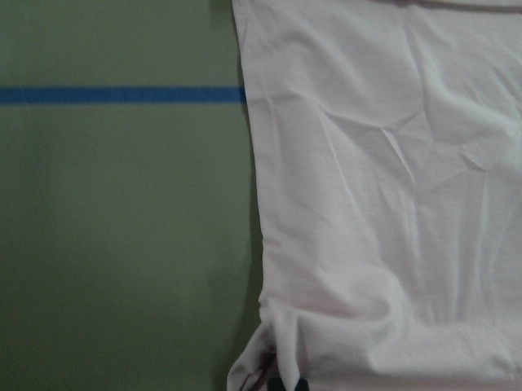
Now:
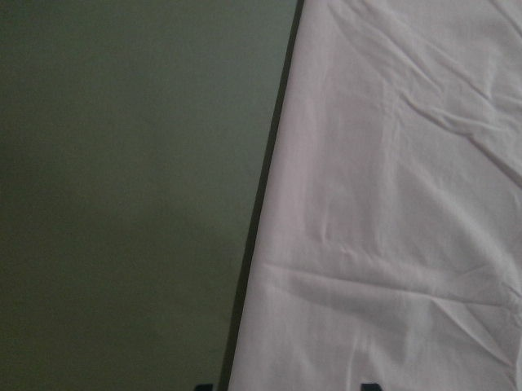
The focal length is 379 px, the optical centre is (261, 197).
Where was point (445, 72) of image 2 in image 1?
out of view
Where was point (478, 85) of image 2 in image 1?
out of view
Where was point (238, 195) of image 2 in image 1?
out of view
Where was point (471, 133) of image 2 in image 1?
out of view
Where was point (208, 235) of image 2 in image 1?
out of view
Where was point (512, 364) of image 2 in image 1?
out of view
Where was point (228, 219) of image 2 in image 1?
out of view
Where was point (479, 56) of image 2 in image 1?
out of view
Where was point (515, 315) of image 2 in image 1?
out of view
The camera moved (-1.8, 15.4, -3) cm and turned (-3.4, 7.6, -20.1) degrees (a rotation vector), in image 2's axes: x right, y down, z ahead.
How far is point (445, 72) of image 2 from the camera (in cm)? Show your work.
Match in image 1: out of view, so can't triangulate
Depth ≈ 26.2 cm
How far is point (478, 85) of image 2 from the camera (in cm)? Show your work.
Match in image 1: out of view, so can't triangulate
Depth ≈ 27.0 cm
